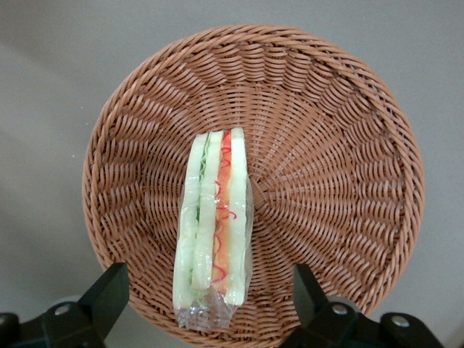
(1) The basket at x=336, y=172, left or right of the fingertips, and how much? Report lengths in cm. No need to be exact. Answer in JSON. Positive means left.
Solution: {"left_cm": -11}
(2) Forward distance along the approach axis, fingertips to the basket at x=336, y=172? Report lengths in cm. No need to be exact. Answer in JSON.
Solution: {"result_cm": 11}
